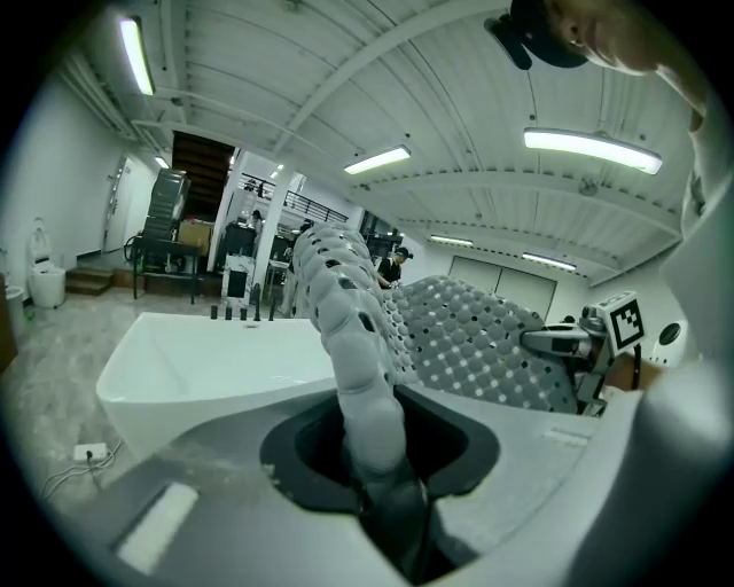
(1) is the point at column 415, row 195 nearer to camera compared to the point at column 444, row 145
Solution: no
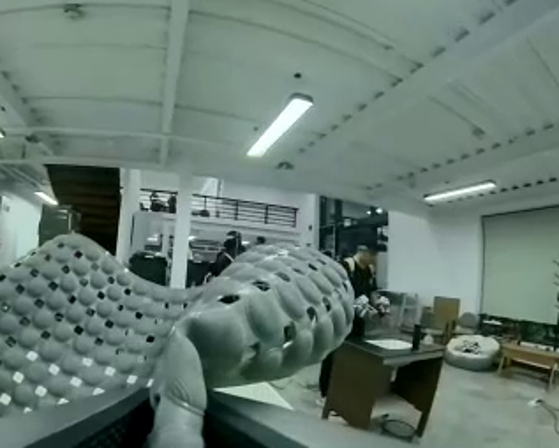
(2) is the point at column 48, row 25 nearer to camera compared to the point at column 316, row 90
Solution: yes
